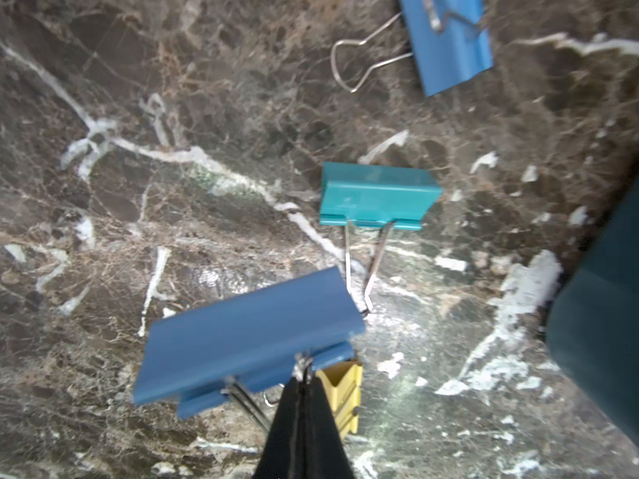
[request] What distance separates the table at (53, 165) from the camera, in mm?
[reply] 118
[request] What distance separates point (460, 58) from the camera, in mm?
[reply] 104
[request] What distance separates point (382, 175) from the camera, in mm?
[reply] 121
[request] What distance separates point (539, 58) from the camera, in mm?
[reply] 124
